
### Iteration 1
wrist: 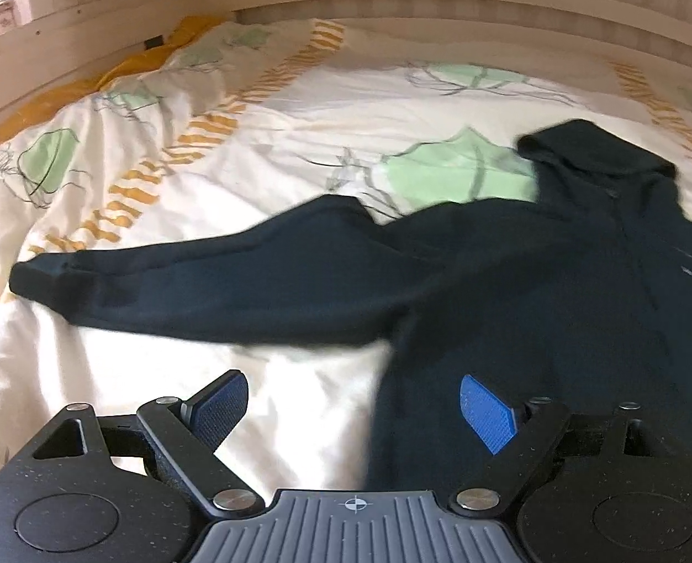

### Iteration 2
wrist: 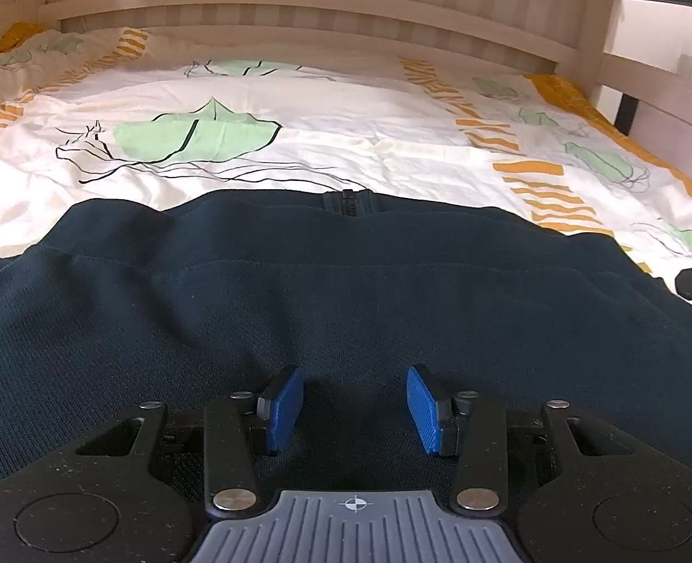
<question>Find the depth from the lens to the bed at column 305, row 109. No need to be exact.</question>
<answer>61 cm</answer>
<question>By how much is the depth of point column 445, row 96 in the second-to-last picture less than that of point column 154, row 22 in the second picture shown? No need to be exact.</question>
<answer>42 cm</answer>
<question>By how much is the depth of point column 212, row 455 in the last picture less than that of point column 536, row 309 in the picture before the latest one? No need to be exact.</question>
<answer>22 cm</answer>
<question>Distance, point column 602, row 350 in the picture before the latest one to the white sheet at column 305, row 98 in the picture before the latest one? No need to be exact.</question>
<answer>66 cm</answer>
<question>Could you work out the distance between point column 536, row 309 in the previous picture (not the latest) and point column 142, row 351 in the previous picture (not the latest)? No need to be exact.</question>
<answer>31 cm</answer>
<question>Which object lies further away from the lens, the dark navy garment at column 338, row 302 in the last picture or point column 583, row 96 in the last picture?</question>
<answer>point column 583, row 96 in the last picture</answer>
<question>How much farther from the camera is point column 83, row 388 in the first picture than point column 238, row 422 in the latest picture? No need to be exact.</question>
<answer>17 cm</answer>
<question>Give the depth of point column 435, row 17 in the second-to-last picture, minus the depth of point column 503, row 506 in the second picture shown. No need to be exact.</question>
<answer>97 cm</answer>
